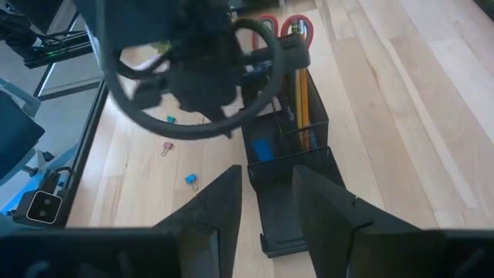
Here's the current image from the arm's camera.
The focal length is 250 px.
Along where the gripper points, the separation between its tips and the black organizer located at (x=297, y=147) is 7.5 inches.
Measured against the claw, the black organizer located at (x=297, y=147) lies right.
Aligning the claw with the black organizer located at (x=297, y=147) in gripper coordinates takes 2.1 inches to the right and 2.5 inches down.
